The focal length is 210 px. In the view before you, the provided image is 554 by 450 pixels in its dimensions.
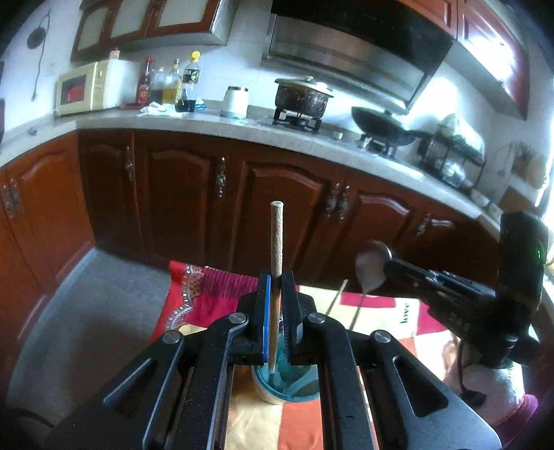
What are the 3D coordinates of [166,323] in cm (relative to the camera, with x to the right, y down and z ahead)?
(-20.9, 18.7, 34.8)

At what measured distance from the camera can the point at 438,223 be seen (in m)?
0.750

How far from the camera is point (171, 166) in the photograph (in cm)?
69.0

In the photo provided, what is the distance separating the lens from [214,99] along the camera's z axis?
1.026 meters

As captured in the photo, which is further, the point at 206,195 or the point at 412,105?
the point at 412,105

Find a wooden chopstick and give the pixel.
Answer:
[276, 262]

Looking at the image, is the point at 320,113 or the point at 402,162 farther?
the point at 402,162

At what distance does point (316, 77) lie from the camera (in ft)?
3.068

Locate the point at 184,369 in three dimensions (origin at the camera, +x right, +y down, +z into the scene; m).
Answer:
(-0.033, 0.053, 0.061)

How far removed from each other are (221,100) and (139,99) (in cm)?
46.5

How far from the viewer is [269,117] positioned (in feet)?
2.970

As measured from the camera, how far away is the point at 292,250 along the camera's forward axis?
2.845 ft

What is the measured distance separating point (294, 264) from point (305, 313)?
0.836 metres

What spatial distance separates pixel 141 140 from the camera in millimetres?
629

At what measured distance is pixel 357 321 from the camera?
1.353ft

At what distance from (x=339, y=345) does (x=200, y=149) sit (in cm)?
71.6

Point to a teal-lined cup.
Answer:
[277, 387]

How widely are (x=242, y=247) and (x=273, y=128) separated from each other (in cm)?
48.2

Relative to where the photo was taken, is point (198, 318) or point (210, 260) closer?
point (198, 318)

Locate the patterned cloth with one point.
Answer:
[207, 297]
